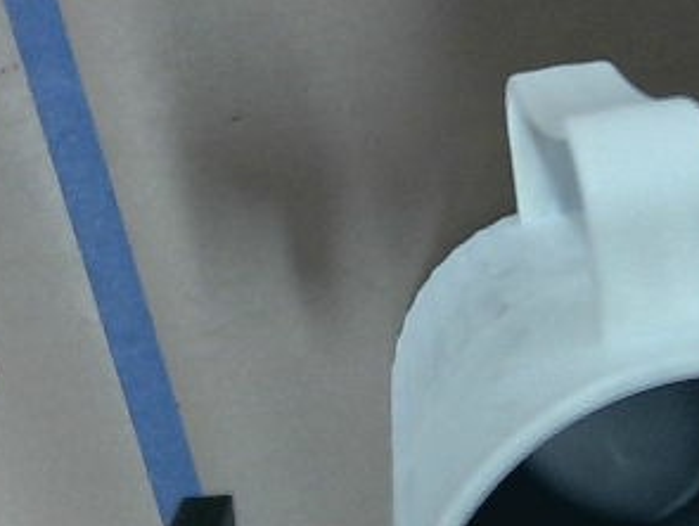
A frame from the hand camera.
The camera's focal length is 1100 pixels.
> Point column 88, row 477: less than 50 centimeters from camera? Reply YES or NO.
YES
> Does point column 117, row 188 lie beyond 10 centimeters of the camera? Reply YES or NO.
YES
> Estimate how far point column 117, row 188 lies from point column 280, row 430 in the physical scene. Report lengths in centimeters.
about 6.1 centimeters
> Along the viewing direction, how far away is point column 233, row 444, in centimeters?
about 23.6 centimeters
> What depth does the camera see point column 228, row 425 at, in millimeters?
about 235 millimeters
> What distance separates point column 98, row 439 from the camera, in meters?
about 0.236 meters
